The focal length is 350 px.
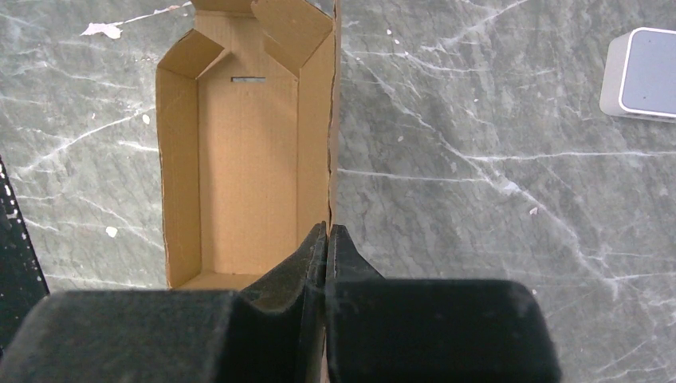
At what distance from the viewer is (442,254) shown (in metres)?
0.319

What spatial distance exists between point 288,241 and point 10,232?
9.88 inches

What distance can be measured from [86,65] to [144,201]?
5.03 inches

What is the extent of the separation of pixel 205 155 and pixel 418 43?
0.211 meters

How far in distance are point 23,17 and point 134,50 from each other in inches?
3.80

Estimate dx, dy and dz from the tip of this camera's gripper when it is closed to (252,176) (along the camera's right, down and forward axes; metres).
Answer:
(-0.076, -0.030, 0.157)

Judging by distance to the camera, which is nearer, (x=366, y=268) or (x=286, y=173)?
(x=366, y=268)

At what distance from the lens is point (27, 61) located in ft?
0.979

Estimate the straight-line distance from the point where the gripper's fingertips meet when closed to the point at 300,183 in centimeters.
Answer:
16.1

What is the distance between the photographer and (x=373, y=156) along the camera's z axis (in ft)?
1.018

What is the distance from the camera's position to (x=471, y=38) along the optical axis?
0.996ft

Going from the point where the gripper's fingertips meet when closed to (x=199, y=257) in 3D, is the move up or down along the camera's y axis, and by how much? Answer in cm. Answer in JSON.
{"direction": "down", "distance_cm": 4.1}

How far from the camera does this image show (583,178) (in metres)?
0.315

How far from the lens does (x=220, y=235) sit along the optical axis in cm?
30.9

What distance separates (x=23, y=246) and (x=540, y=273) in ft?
1.560

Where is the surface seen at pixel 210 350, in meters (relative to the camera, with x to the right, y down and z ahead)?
(-0.012, 0.014, 0.030)

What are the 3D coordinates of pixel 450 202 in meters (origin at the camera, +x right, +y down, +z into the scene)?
(0.096, 0.011, 0.315)

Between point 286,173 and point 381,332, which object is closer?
point 381,332

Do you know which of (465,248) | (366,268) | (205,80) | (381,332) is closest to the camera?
(381,332)

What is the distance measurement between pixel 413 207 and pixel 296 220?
0.106 meters

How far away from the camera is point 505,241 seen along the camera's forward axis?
0.319 m

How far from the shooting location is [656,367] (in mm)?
332

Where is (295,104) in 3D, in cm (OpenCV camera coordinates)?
(-4.3, -7.4, 30.1)

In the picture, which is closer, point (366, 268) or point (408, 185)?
point (366, 268)

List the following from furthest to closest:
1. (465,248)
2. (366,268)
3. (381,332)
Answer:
(465,248), (366,268), (381,332)

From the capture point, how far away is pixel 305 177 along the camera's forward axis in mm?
294

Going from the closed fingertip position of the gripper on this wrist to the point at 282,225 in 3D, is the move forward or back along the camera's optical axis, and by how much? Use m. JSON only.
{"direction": "forward", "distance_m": 0.161}
